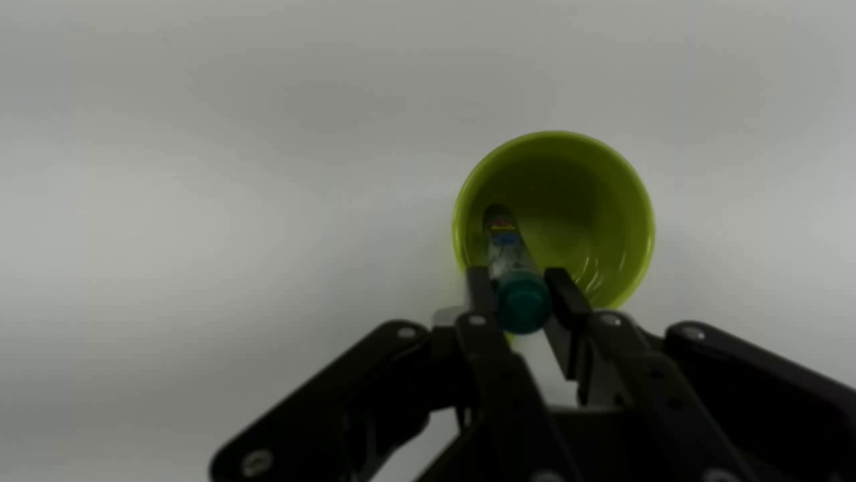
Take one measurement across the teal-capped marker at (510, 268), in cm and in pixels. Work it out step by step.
Physical size ≈ 1.5 cm
Edge pixels: (489, 273), (533, 264)
Size in pixels = √((533 - 489)² + (273 - 264)²) = 45 px
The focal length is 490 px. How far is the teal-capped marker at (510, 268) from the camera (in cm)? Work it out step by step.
Distance from the camera = focal length · physical size / size in pixels = 490 · 1.5 / 45 = 16.3 cm
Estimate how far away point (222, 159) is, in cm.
31.5
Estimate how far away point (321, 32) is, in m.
0.32
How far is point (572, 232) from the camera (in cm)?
27.3
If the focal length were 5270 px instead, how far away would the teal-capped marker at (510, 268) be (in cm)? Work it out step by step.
Distance from the camera = focal length · physical size / size in pixels = 5270 · 1.5 / 45 = 175.7 cm
